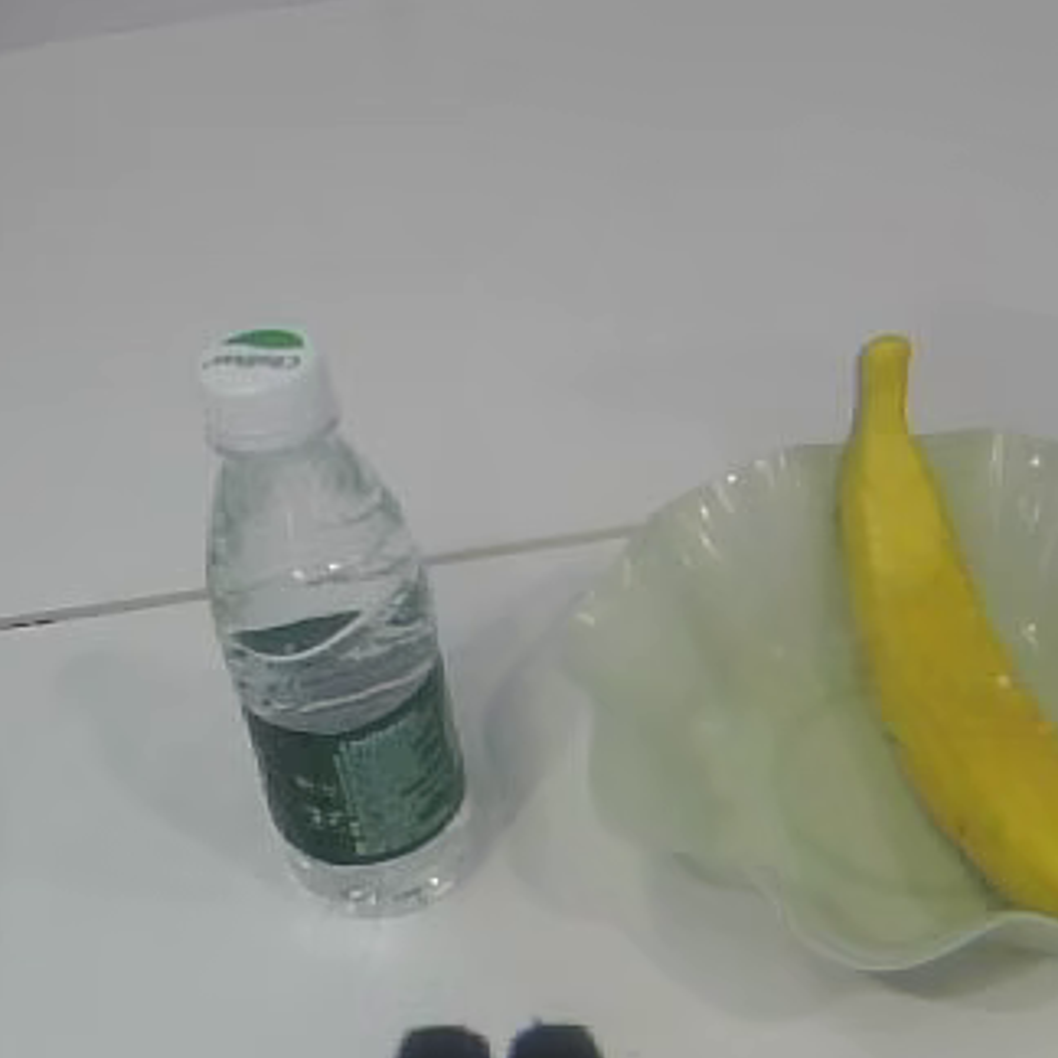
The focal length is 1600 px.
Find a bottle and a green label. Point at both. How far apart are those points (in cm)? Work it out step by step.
Bottle: at (321, 609), depth ≈ 40.1 cm
Green label: at (357, 798), depth ≈ 43.4 cm
Difference in the image plane ≈ 4.9 cm
Depth difference = 43.4 - 40.1 = 3.3 cm
Straight-line distance = √(difference in the image plane² + depth difference²) = √(4.9² + 3.3²) = 5.9 cm
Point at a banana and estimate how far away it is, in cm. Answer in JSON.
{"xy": [1004, 788], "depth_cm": 42.7}
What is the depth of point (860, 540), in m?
0.500
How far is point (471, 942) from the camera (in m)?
0.465
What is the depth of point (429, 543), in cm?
61.1
